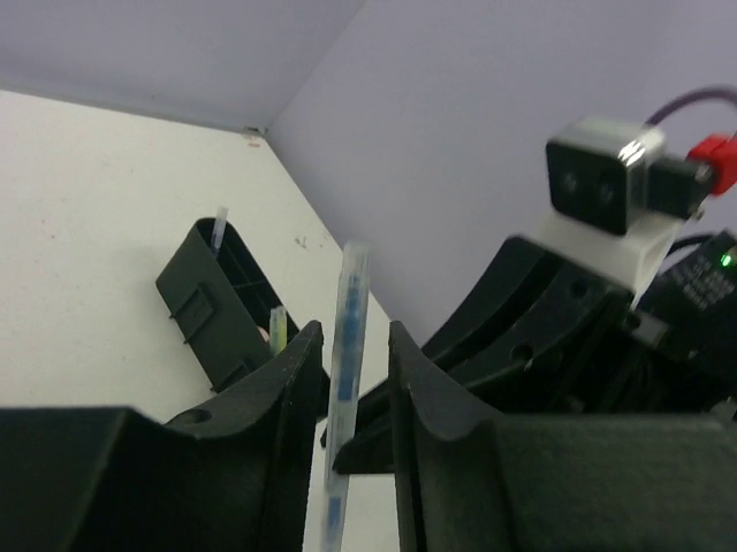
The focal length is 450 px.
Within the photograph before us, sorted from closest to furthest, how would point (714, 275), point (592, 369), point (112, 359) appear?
point (592, 369), point (714, 275), point (112, 359)

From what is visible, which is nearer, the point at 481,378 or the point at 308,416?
the point at 308,416

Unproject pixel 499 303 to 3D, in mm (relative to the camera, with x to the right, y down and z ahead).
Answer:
(53, 10, 192)

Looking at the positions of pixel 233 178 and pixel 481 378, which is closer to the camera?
pixel 481 378

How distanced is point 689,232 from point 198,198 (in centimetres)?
68.3

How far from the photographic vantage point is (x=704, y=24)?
1.883 ft

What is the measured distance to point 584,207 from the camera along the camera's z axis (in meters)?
0.197

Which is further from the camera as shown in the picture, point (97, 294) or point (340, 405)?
point (97, 294)

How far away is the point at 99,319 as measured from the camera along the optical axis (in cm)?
43.0

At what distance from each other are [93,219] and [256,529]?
0.530 metres

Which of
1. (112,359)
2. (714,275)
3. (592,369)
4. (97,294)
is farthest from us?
(97,294)

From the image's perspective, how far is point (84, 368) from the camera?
39.3 centimetres

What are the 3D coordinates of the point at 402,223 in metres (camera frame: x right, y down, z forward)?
(0.049, -0.101, 0.816)

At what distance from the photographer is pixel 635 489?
31 millimetres

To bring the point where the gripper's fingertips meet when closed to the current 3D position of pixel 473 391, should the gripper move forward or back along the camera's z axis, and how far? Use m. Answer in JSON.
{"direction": "forward", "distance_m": 0.019}

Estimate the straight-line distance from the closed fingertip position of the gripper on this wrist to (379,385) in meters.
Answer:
0.034

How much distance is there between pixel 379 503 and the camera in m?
0.528

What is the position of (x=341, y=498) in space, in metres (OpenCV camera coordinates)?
(-0.013, 0.084, 0.171)

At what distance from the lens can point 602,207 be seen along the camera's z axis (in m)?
0.188

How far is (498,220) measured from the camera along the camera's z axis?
28.84 inches

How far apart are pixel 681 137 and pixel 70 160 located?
30.59 inches

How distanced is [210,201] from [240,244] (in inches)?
8.05

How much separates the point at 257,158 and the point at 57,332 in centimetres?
51.1

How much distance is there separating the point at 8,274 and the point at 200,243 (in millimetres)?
165

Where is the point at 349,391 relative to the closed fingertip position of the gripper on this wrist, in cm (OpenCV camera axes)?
(-0.1, 1.3, 0.2)

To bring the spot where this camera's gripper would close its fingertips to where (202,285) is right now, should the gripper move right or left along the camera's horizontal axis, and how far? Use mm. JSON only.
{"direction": "left", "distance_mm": 168}

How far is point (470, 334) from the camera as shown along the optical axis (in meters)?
0.188
